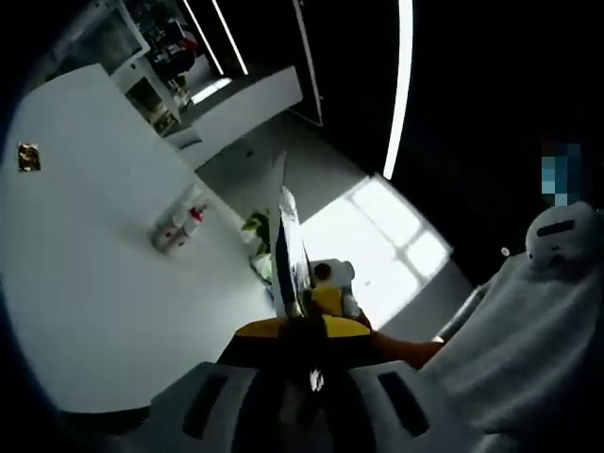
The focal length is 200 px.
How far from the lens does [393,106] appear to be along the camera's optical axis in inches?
81.29

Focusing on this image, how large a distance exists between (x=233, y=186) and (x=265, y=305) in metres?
2.672

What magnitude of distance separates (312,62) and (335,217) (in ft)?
7.547

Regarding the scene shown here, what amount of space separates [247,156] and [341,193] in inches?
71.19

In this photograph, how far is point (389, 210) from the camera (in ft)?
8.841

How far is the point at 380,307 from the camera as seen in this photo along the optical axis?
7.245 feet

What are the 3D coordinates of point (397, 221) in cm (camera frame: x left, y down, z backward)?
(-130.2, -6.8, -261.3)

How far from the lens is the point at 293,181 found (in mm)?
3058

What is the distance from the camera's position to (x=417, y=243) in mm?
2440

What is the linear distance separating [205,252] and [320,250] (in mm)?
2072

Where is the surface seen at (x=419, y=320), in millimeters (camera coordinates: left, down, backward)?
(-1427, 1178, -2005)

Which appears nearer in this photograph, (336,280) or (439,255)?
(336,280)

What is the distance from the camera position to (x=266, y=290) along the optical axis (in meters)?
1.019

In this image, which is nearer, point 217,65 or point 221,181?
point 221,181

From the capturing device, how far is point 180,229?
397mm

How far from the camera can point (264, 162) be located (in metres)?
3.242

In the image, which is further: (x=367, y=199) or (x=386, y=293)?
(x=367, y=199)
